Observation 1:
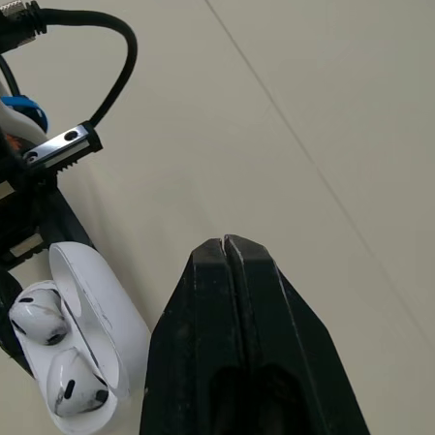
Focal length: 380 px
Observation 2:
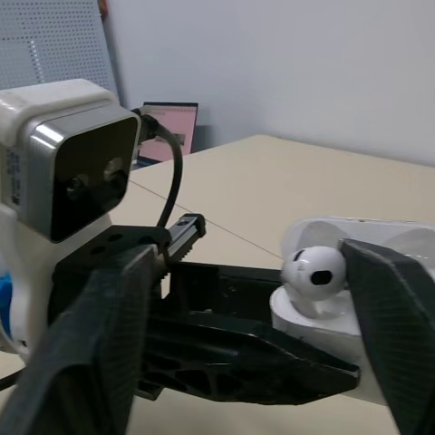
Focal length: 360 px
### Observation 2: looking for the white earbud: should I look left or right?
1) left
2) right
2)

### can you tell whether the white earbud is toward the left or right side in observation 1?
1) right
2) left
2)

